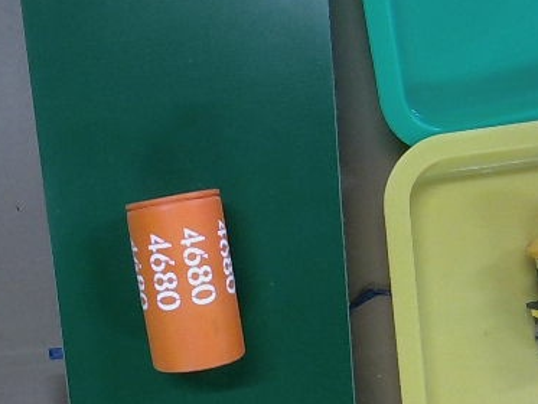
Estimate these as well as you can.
**I need the width of the orange cylinder. (Unit: metres) Answer in a sentence.**
In reality, the orange cylinder is 0.045 metres wide.

**Estimate the actual length of the orange cylinder. (Unit: metres) Answer in a sentence.**
The longest side of the orange cylinder is approximately 0.083 metres.

